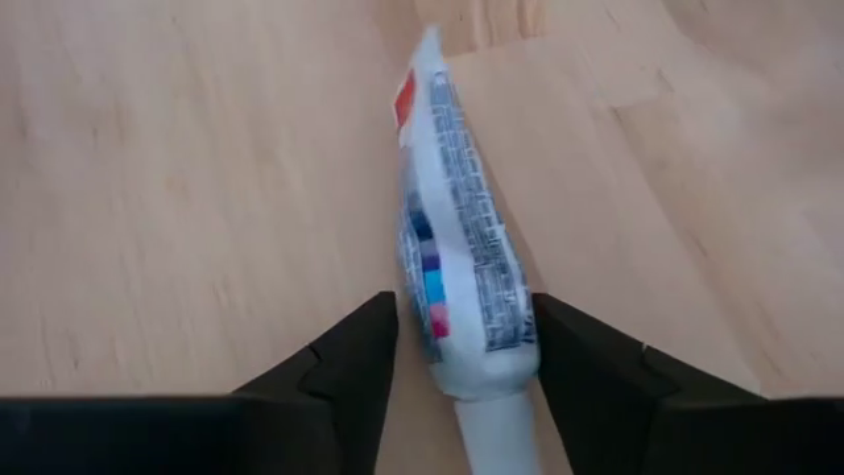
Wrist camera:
* **fingertip line-up move for the small white tube (centimetres):** left by 0.4, up by 2.8
